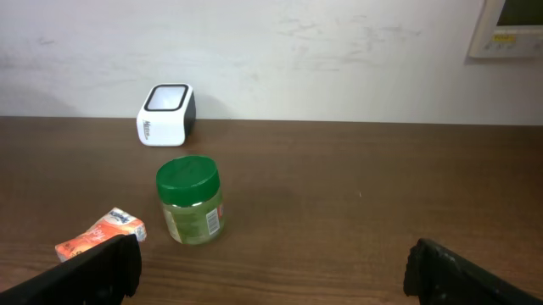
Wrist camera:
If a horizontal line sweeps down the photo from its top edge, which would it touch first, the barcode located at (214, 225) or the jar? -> The jar
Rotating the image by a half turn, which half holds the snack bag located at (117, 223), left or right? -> Right
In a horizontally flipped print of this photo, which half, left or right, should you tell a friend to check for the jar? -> Right
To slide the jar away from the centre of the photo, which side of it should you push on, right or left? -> Right
